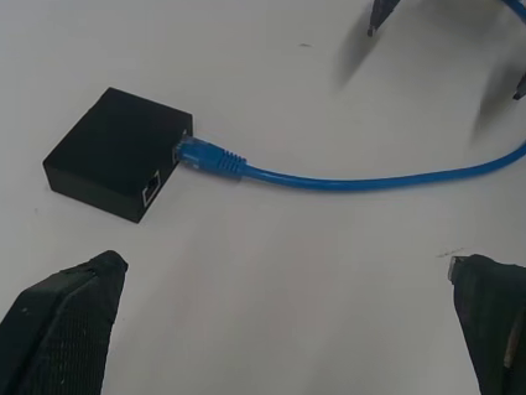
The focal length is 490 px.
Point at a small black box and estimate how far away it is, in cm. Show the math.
Position in the image: (115, 159)
Opposite edges: (69, 132), (171, 171)
Span in the image = sqrt((171 - 69)**2 + (171 - 132)**2) = 109 px
Actual span ~ 4.7 cm
Distance = focal length * actual span / span in the image = 490 * 4.7 / 109 = 21.1 cm
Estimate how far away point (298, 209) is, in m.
0.22
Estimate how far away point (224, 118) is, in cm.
24.9
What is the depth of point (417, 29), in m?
0.31
